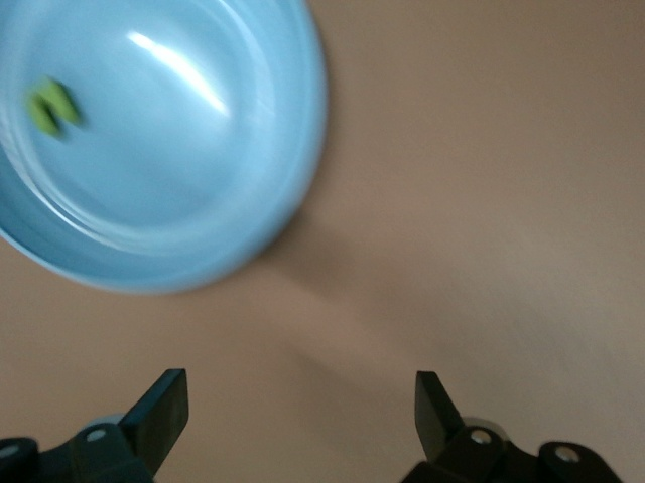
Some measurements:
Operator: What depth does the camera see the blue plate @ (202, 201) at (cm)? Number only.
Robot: 21.8
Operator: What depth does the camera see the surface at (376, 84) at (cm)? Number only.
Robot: 21.0
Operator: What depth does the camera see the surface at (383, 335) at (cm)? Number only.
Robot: 23.5
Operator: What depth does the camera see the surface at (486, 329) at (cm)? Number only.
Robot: 23.3
